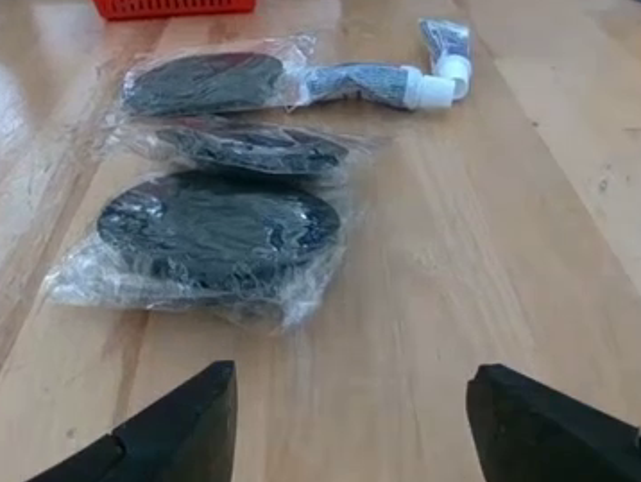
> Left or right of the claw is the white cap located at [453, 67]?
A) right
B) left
A
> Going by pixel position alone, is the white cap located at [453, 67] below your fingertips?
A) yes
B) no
B
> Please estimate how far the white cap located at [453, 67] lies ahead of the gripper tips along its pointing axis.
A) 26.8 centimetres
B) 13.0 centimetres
A
